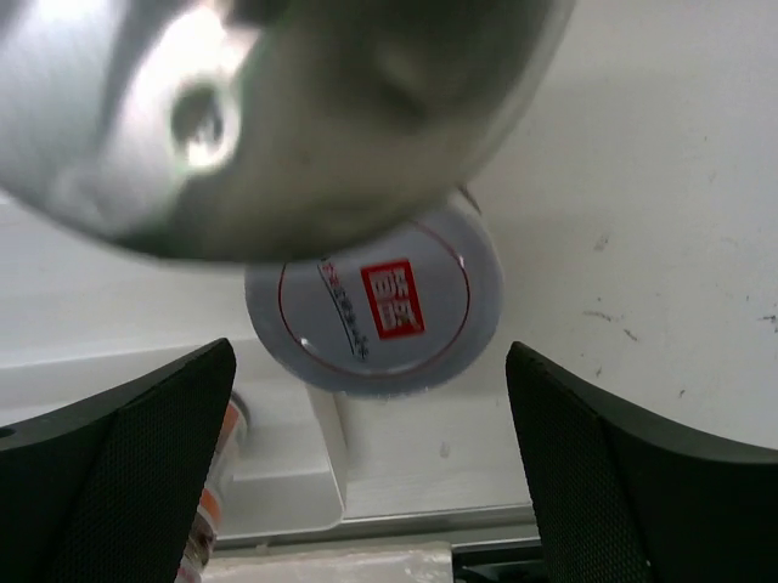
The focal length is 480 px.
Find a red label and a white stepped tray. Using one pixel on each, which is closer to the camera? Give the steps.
Red label: pixel (390, 286), depth ≈ 10.9 cm
White stepped tray: pixel (287, 491), depth ≈ 27.6 cm
Depths: 10.9 < 27.6
Closer: red label
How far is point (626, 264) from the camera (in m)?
0.212
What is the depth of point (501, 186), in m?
0.192
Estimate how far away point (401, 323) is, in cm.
11.4
